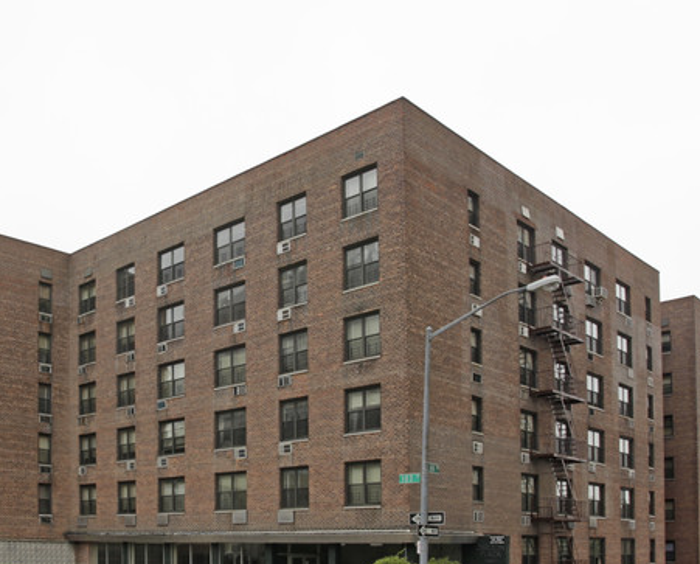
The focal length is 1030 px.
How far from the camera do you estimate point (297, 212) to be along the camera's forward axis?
40069mm

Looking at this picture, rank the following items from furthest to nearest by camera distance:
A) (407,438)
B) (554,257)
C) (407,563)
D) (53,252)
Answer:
(53,252)
(554,257)
(407,438)
(407,563)

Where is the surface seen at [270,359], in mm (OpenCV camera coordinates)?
(-3089, 3014, 39894)

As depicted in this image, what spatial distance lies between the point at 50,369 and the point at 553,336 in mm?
25261

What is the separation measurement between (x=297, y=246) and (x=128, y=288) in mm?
12903

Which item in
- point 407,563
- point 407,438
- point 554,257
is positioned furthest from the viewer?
point 554,257

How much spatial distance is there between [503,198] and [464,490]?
12.2 metres

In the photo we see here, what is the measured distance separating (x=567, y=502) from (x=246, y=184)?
60.0ft

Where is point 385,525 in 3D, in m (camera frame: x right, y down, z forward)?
(1.17, 8.17, 34.76)

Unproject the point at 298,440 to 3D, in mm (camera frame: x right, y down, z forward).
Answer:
(-1927, 5906, 38376)

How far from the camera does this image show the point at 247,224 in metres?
42.0

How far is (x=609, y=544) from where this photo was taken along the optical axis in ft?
156

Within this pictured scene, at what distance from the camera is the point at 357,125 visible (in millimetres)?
38020

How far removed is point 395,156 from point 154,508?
19843 mm

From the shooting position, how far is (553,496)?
139 ft

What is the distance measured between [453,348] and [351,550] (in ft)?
26.5

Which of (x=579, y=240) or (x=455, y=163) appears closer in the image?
(x=455, y=163)

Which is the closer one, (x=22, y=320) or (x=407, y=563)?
(x=407, y=563)

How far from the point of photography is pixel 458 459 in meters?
36.9

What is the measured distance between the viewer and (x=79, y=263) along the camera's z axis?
52.9 meters

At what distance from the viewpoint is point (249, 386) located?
40746 mm

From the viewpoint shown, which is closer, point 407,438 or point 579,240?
point 407,438

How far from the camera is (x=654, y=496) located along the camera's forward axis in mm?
53727
